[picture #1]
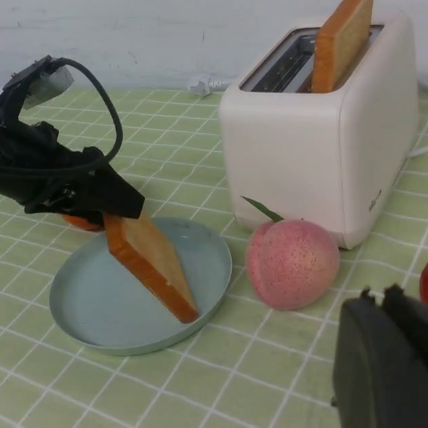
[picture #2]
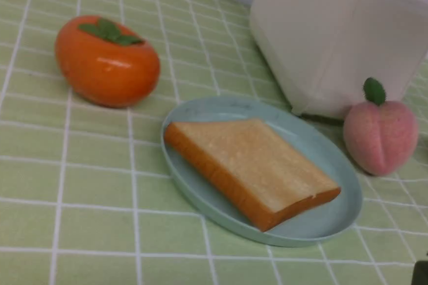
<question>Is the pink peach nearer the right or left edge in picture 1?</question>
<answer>right</answer>
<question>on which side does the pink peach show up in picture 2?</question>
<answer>right</answer>
